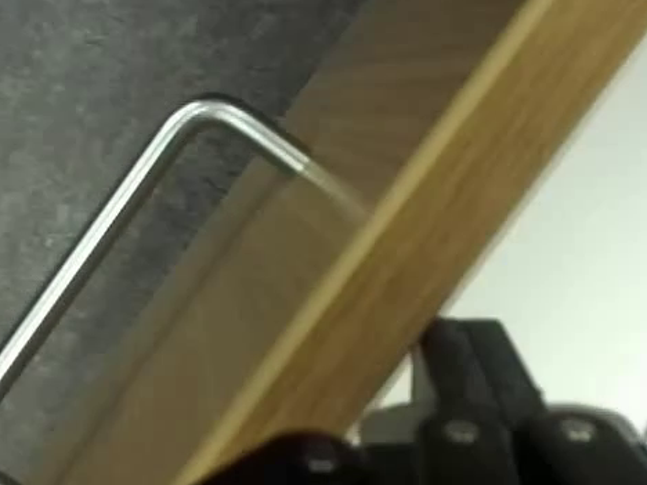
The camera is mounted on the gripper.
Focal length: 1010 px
Q: Depth-wise, which is further back, the point at (x=621, y=155) or the point at (x=21, y=18)?
[a] the point at (x=621, y=155) [b] the point at (x=21, y=18)
A: b
Q: Depth of the point at (x=589, y=270) from the viewer?
[a] 6.4 in [b] 11.7 in
A: b
Q: Tell me how far into the scene the point at (x=456, y=354) sits, measured from the camera.
[a] 13.1 in [b] 8.8 in [c] 6.0 in [d] 19.4 in
A: c
